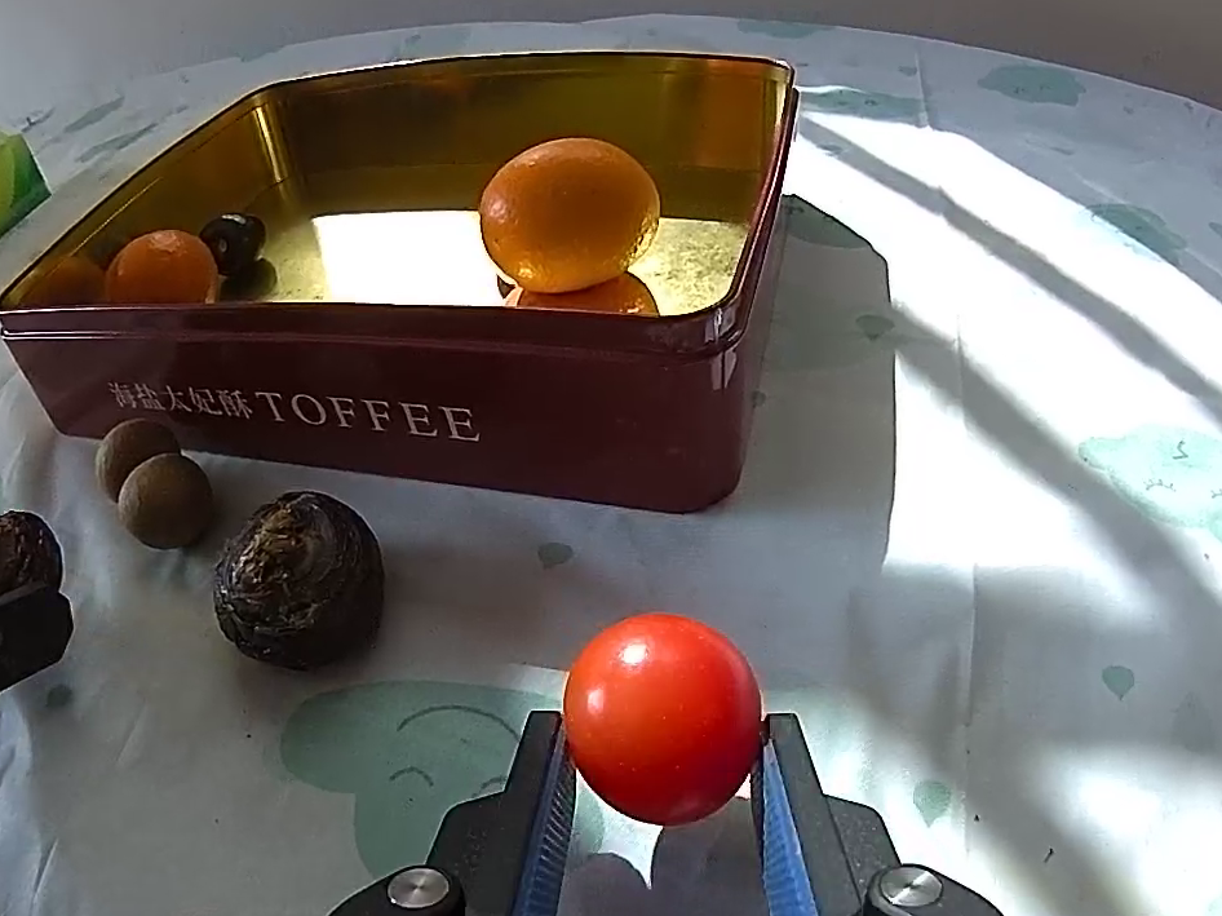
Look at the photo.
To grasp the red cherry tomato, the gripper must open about 0.028 m.
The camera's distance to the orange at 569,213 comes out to 0.160 m.
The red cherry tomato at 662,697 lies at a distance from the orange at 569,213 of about 0.108 m.
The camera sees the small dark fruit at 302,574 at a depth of 0.144 m.
